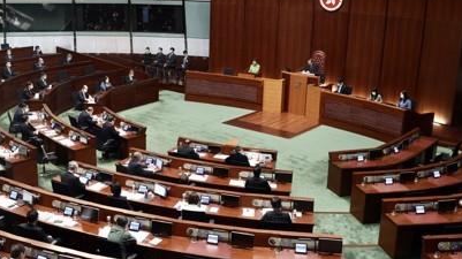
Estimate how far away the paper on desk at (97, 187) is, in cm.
982.8
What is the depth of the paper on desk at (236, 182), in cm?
1040.6
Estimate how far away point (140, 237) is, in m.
8.133
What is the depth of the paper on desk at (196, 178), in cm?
1056.2
